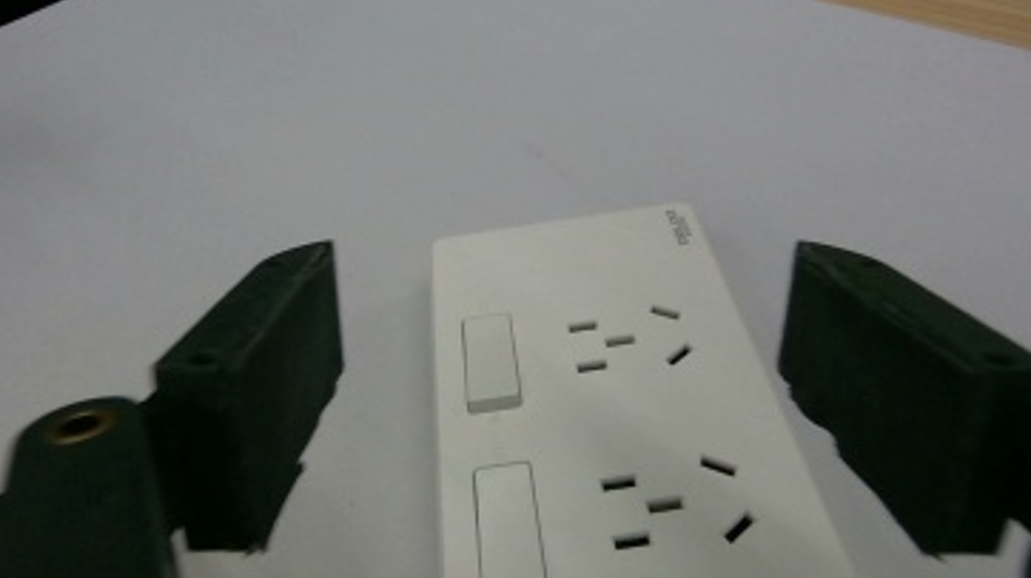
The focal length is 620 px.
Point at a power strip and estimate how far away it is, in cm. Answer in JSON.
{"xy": [616, 419], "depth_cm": 15.1}
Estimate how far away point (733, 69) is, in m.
0.284
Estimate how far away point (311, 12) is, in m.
0.372
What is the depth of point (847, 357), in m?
0.084
